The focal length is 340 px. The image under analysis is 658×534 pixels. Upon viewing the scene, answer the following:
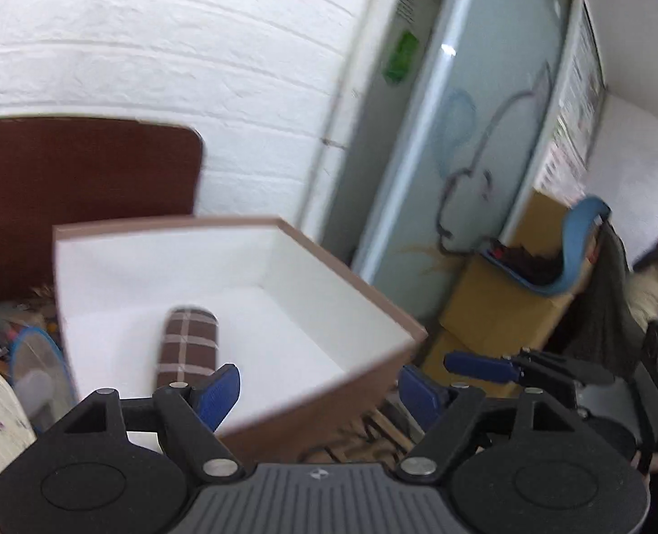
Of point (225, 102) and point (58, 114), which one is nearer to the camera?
point (58, 114)

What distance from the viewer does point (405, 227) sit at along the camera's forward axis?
73.8 centimetres

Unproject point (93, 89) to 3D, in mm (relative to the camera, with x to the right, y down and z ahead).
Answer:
(-264, -210, 274)

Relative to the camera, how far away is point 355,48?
0.448 m

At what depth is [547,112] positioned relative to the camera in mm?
953

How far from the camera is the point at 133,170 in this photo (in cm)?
32.0

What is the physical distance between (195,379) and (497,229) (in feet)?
3.789

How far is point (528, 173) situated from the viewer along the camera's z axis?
1.045 m

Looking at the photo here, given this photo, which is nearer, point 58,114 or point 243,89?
point 58,114

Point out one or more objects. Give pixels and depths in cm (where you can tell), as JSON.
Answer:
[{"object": "brown plaid roll", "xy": [188, 346], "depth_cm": 29.8}, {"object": "brown box", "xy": [369, 380]}]

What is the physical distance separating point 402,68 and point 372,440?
1841mm

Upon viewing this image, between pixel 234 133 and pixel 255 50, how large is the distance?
12.2 centimetres

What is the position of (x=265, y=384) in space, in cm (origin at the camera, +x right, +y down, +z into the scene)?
(-6.9, 12.8, 34.8)

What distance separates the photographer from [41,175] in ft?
0.820

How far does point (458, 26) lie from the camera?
1.656 feet

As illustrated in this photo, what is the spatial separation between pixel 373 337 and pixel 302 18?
1.454 ft

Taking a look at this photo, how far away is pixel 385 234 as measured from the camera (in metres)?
0.670

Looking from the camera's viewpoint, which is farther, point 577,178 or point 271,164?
point 577,178
